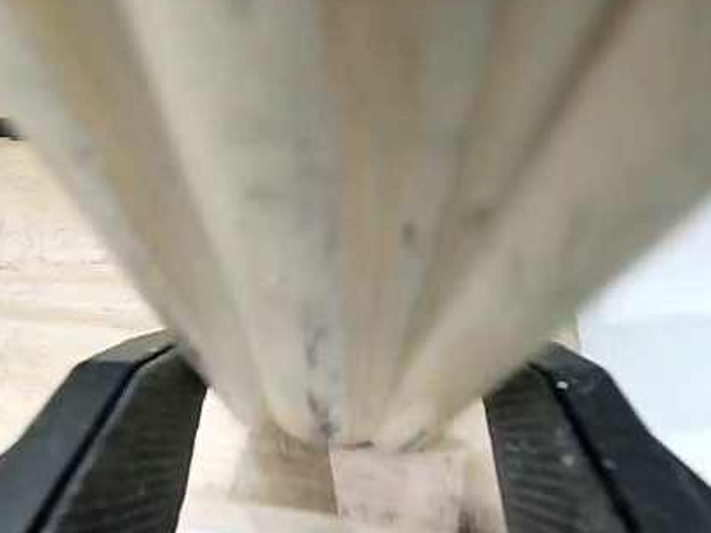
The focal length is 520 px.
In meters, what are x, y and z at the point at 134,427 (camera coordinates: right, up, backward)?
(-0.028, -0.021, -0.066)

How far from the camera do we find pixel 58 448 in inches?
2.28

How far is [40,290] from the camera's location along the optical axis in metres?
0.16

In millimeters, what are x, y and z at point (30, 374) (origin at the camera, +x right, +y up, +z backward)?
(-86, -29, -137)

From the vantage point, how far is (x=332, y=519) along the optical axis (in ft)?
0.36

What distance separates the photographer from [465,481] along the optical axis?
107mm

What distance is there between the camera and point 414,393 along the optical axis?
0.261 feet

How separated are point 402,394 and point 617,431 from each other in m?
0.03

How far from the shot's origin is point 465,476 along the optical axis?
108 mm

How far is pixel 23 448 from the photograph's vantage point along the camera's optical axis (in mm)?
58

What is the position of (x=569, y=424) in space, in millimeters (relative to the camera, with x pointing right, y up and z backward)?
(26, -19, -62)

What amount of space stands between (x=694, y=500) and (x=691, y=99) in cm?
4.1

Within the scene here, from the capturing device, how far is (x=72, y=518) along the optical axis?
0.05m

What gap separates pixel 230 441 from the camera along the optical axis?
0.12 metres
